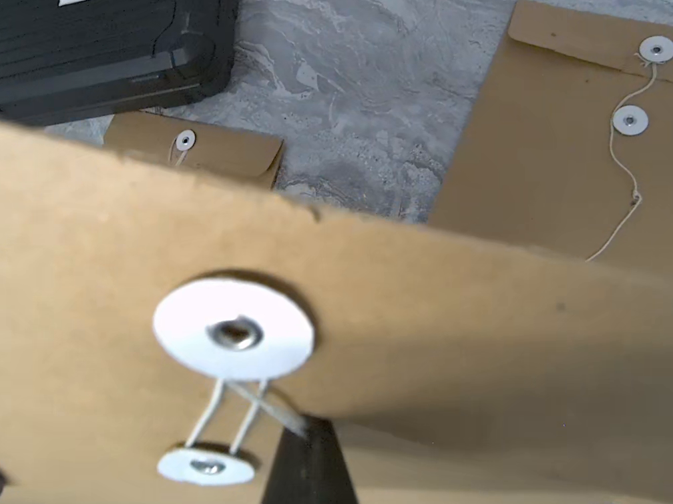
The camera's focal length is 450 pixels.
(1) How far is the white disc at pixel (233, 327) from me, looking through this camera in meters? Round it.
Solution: 0.07 meters
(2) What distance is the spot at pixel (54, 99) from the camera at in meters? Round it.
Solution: 0.48 meters
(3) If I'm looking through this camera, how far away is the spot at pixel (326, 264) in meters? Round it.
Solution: 0.06 meters
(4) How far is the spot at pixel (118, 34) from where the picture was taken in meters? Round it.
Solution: 0.45 meters
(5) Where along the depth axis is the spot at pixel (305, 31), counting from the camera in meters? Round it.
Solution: 0.47 meters
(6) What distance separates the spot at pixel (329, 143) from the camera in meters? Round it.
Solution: 0.44 meters
